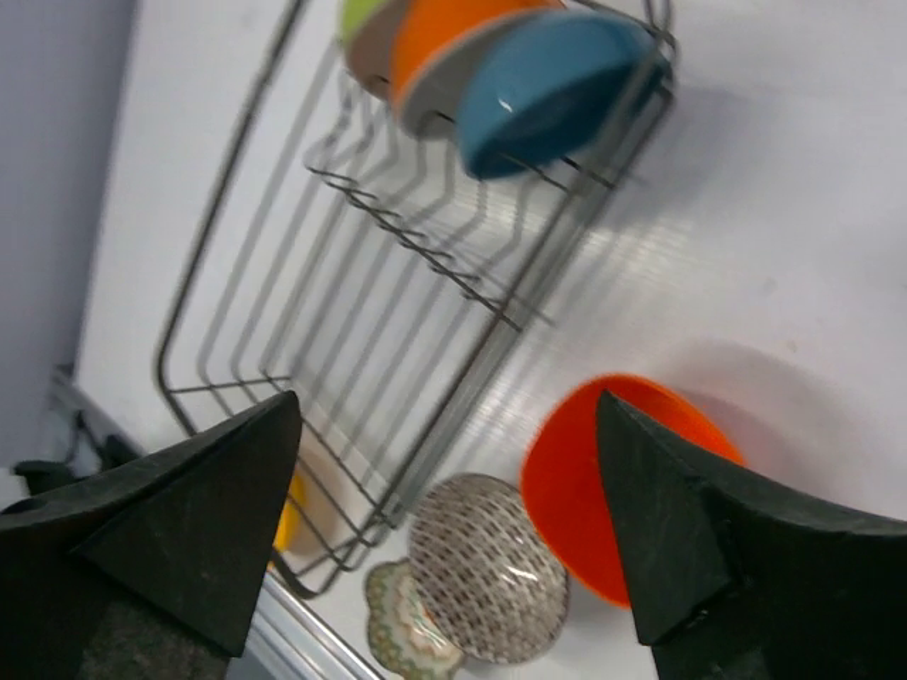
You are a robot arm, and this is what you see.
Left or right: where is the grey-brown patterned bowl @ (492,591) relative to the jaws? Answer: right
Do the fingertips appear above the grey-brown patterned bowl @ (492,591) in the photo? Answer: yes
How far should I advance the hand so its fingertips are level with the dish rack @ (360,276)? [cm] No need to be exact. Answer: ~26 centimetres
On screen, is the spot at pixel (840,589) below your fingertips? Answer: yes
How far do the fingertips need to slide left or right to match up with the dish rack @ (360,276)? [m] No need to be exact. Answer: 0.09 metres to the left
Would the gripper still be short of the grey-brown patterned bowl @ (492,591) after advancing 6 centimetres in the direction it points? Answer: no
